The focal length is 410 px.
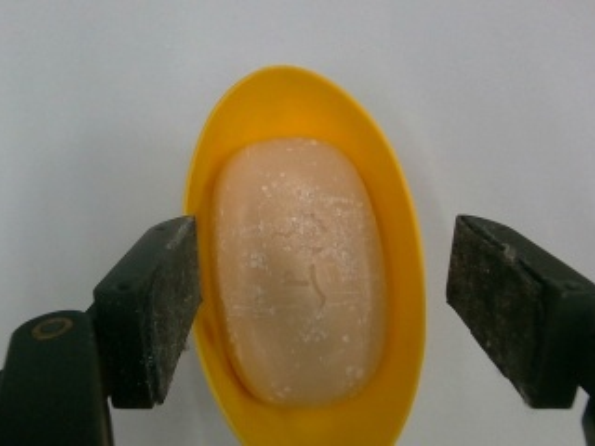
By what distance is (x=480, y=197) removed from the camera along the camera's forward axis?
187 millimetres

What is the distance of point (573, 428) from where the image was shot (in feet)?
0.56

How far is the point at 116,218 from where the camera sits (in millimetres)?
170

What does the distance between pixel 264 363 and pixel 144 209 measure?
9.6 centimetres

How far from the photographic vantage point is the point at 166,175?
0.18 metres

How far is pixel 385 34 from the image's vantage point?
0.20m

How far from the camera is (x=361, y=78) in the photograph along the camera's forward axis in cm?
19.3

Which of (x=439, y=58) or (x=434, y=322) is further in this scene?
(x=439, y=58)

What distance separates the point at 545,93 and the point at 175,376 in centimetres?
21.6

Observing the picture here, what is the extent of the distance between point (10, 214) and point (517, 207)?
0.732 feet

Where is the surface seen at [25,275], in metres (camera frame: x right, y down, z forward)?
(-0.111, 0.022, 0.163)

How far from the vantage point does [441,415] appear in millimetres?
168

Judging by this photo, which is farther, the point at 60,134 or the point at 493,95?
the point at 493,95

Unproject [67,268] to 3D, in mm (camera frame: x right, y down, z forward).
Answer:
(-95, 19, 165)

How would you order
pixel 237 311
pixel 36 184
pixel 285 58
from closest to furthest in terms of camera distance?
1. pixel 237 311
2. pixel 36 184
3. pixel 285 58

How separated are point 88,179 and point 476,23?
202mm

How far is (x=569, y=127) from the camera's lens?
0.20 m
